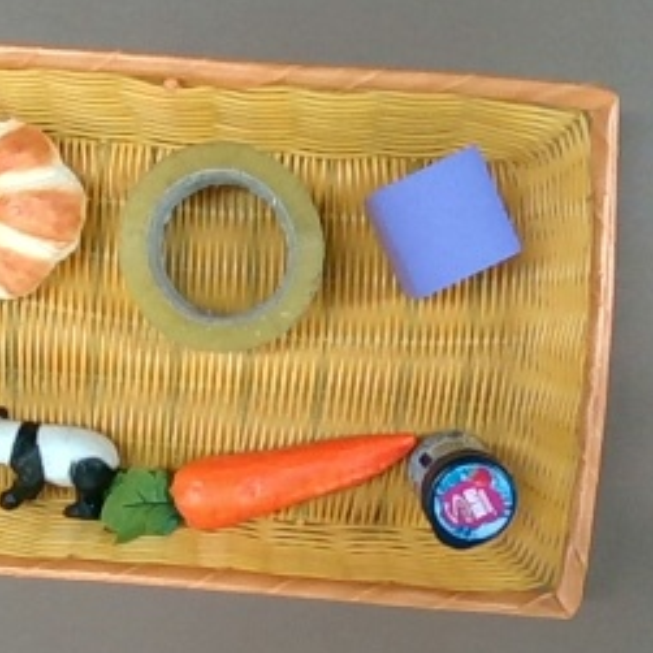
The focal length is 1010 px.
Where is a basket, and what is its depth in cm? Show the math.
Location: (498, 360)
Edge pixels: (210, 588), (244, 64)
Span in the image = √((244 − 210)² + (588 − 64)²) = 525 px
Actual span ≈ 27.9 cm
Depth = focal length × actual span / span in the image = 1010 × 27.9 / 525 = 53.7 cm
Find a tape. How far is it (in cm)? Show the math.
Location: (222, 165)
Edge pixels: (222, 141), (222, 349)
Span in the image = 349 − 141 = 208 px
Actual span ≈ 11.1 cm
Depth = focal length × actual span / span in the image = 1010 × 11.1 / 208 = 53.9 cm
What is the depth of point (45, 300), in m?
0.59
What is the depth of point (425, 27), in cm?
57.0
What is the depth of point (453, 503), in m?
0.52
